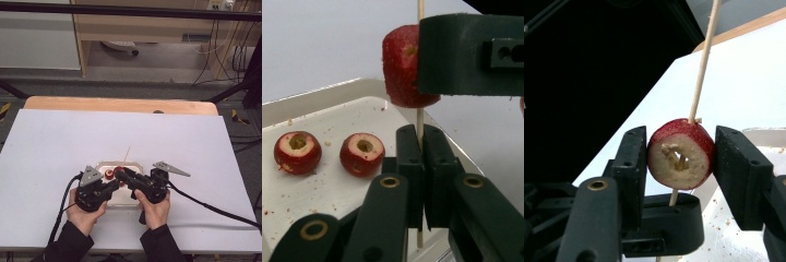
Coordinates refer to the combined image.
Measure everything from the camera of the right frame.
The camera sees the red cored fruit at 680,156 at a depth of 0.085m.
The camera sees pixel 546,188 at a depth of 0.141m.
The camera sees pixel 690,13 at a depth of 1.372m.
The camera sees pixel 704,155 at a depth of 0.086m.
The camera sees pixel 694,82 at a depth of 0.430m.
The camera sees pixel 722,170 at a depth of 0.090m.
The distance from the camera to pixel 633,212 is 0.072m.
